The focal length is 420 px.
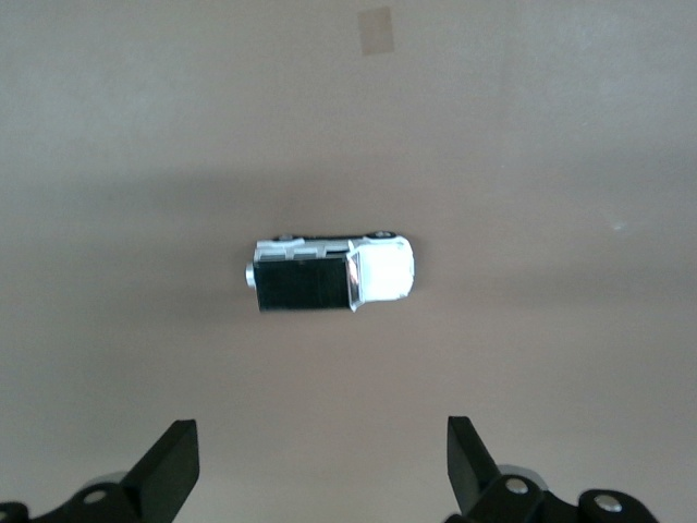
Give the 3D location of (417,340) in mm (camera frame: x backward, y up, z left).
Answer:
(-385, -68, -60)

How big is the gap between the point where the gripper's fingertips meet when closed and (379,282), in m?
0.18

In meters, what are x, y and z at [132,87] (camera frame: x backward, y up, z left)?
(-0.323, 0.138, 0.170)

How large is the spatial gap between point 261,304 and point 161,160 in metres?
0.14

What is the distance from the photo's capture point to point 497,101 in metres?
0.32

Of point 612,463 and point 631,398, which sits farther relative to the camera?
point 612,463

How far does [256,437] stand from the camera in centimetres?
42.9

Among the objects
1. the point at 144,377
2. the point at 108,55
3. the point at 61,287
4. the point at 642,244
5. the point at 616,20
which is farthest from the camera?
the point at 144,377

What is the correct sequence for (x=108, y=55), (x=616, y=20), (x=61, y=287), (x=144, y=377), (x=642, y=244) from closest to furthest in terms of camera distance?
(x=616, y=20), (x=108, y=55), (x=642, y=244), (x=61, y=287), (x=144, y=377)

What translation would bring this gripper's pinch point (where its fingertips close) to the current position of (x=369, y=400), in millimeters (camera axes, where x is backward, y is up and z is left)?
(-244, -68, -28)

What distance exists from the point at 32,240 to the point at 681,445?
637 mm

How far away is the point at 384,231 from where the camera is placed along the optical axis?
1.161ft

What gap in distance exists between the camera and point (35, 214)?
360 millimetres

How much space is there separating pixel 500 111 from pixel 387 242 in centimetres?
13.1

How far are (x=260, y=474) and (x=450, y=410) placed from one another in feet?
0.69

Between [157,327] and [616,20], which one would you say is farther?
[157,327]

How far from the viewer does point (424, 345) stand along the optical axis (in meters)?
0.39

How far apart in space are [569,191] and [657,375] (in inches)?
7.89

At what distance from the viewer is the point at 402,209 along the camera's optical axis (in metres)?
0.35

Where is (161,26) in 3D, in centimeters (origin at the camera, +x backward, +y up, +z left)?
(-30.9, 17.7, 14.0)

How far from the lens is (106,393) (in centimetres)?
41.9

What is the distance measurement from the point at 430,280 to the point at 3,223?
1.229ft

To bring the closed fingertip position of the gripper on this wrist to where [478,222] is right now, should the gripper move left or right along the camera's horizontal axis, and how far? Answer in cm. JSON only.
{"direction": "right", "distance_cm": 11.5}

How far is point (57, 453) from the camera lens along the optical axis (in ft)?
1.47

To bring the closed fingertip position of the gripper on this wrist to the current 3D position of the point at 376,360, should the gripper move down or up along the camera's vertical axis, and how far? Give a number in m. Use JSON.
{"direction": "down", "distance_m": 0.025}

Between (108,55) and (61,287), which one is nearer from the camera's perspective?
(108,55)

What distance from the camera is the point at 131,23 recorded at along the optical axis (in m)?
0.31
